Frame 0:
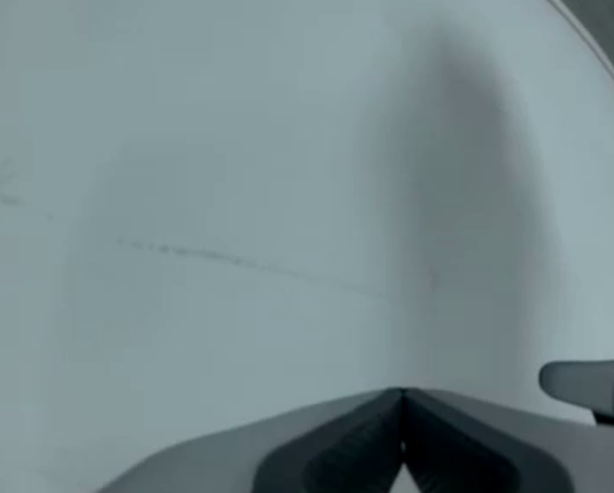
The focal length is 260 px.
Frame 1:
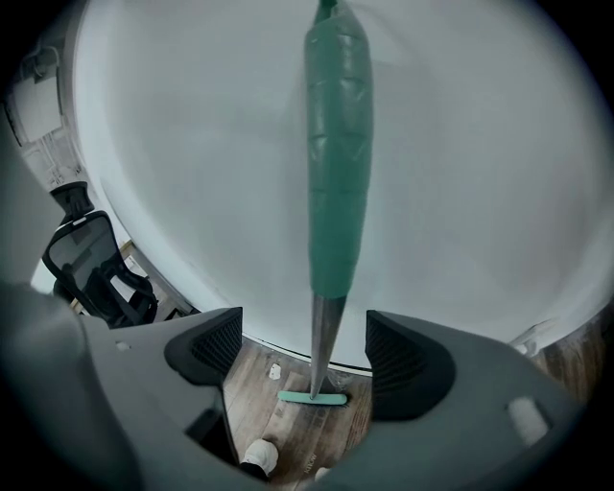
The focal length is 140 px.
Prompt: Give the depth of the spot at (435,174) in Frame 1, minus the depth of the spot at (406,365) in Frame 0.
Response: -0.101 m

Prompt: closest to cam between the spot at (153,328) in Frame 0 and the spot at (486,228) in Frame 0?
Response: The spot at (153,328) in Frame 0

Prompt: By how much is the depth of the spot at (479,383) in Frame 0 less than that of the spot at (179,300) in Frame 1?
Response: 0.715 m

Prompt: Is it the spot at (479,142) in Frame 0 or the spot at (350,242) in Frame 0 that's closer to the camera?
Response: The spot at (350,242) in Frame 0

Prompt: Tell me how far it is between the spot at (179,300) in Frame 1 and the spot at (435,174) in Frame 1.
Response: ~1.467 m

